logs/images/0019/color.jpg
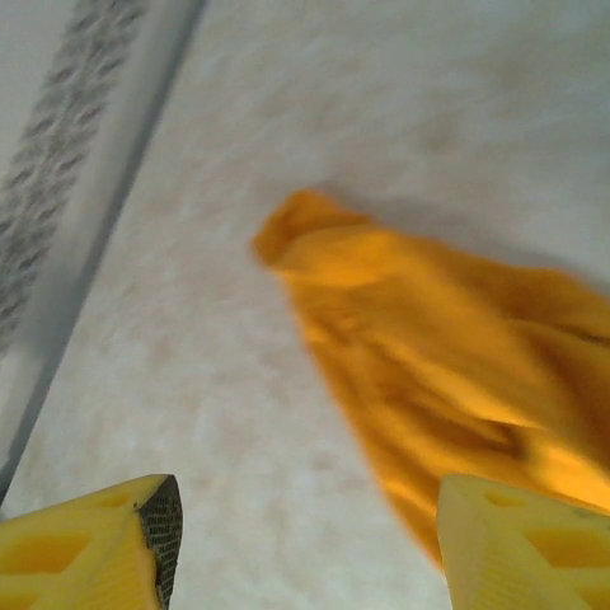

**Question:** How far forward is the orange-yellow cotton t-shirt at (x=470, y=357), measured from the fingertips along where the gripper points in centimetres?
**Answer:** 13.9

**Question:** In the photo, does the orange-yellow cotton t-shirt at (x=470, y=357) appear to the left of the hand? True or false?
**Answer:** False.

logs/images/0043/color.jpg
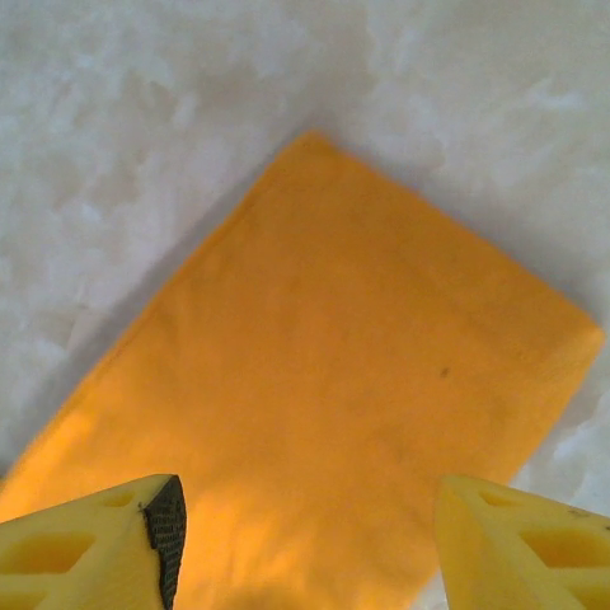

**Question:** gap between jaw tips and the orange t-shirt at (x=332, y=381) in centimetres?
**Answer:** 11.7

